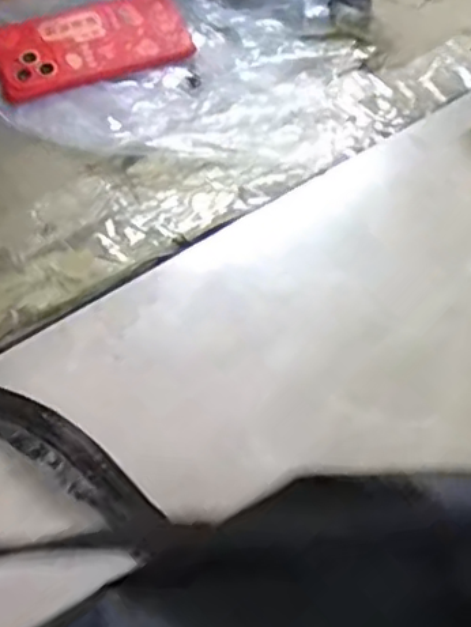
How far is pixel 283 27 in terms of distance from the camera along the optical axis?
26.11 inches

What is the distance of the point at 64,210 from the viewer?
0.55 meters

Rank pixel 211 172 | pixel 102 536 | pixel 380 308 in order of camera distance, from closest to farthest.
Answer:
pixel 102 536
pixel 380 308
pixel 211 172

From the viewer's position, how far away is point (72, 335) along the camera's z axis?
46.9 centimetres

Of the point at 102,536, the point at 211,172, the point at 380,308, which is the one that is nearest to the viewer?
the point at 102,536

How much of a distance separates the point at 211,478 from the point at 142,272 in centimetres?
14.6

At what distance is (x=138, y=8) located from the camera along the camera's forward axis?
0.66 meters

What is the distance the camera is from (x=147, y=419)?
440mm

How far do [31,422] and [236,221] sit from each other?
20.2 centimetres

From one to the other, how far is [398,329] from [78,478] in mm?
206

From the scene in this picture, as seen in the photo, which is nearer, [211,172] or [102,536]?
[102,536]

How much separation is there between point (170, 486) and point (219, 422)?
0.05m

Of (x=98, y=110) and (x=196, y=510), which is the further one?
(x=98, y=110)

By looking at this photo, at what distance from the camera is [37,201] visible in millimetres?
550

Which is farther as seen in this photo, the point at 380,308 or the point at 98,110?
the point at 98,110

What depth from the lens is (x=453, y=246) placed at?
0.52 metres

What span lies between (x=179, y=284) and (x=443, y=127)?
251mm

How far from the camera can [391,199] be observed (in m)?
0.55

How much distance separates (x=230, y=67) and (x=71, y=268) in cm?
23.4

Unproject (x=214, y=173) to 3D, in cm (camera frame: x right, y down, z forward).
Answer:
(-1.6, -10.3, 57.2)

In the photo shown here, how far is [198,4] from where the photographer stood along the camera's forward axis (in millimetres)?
672

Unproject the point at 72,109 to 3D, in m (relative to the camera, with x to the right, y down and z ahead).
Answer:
(-0.128, -0.161, 0.603)

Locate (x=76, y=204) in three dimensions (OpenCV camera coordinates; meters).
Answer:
(-0.114, -0.078, 0.550)
